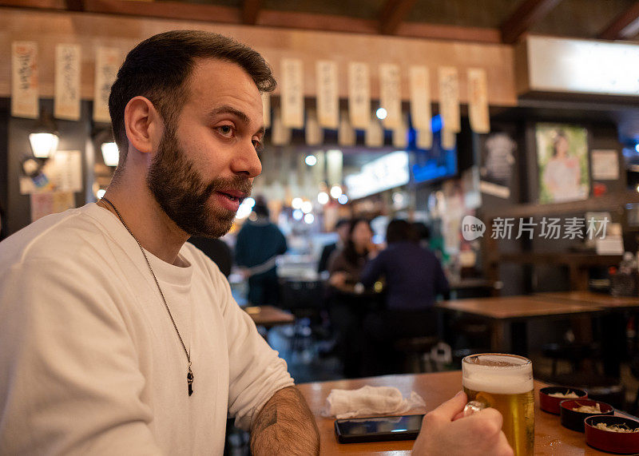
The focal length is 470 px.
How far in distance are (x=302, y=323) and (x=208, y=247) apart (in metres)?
3.84

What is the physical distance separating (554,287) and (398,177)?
11.1 ft

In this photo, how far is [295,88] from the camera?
3963mm

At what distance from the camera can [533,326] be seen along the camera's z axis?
17.7 feet

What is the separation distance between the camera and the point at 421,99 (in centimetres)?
416

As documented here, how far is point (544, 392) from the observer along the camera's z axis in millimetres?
1195

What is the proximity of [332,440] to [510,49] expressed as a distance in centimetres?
462

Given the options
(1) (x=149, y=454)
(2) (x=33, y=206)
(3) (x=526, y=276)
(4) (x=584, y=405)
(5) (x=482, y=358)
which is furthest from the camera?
(3) (x=526, y=276)

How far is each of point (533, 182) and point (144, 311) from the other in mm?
5332

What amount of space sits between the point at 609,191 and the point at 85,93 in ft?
18.5

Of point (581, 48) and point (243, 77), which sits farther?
point (581, 48)

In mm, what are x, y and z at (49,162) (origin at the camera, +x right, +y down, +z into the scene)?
(-2286, -554, 3936)

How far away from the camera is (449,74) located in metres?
4.23

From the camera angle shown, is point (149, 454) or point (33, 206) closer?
point (149, 454)

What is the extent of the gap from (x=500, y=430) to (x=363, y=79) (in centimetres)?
378

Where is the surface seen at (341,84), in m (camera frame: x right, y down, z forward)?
(0.20, -1.32, 4.26)

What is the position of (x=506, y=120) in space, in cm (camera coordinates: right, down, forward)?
(218, -126, 543)

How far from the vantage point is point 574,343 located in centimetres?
323

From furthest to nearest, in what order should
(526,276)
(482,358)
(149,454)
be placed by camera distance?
(526,276)
(482,358)
(149,454)

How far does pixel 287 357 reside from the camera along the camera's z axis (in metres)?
5.89

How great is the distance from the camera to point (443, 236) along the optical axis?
21.7ft

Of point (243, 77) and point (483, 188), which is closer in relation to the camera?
point (243, 77)

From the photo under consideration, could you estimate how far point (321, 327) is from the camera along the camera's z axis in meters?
5.92
